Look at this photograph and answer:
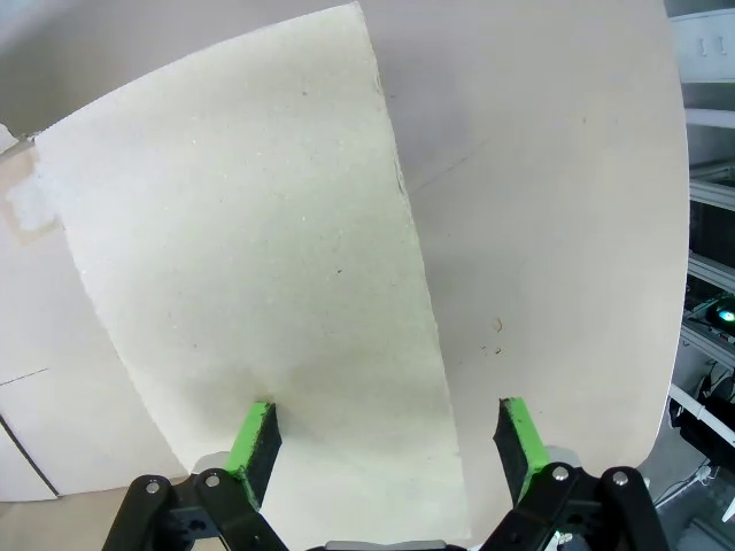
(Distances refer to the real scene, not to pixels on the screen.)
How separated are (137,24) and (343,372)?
0.225 m

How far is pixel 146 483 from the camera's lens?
3.51 inches

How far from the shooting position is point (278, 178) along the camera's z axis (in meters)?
0.109

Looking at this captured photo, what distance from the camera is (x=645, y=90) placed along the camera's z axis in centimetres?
24.8

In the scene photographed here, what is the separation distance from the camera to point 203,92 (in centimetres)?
9.8

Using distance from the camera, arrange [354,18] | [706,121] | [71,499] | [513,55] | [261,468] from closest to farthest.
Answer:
[354,18] < [261,468] < [513,55] < [71,499] < [706,121]

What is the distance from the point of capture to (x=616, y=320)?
315mm

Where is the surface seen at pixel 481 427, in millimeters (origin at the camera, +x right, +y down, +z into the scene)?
(89, 118, 322)

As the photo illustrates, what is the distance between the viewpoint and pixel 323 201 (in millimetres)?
113

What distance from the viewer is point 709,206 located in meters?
1.066

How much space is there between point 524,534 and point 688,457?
2.742m

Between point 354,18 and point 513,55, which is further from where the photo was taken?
point 513,55

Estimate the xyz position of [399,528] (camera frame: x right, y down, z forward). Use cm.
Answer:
(1.2, 11.5, 17.4)

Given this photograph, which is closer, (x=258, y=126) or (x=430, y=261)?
(x=258, y=126)

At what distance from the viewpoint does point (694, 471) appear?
1.921 metres

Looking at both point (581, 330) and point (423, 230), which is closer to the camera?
point (423, 230)

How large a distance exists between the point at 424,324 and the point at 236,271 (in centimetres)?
6.1

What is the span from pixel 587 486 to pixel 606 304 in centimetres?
25.8

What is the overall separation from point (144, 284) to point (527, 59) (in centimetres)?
24.9

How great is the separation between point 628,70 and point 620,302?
18.8 cm

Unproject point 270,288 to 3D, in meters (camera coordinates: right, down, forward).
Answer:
(-0.031, 0.001, 0.122)

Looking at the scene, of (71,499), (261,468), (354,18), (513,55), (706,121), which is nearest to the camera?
(354,18)

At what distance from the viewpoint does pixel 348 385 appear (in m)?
0.138
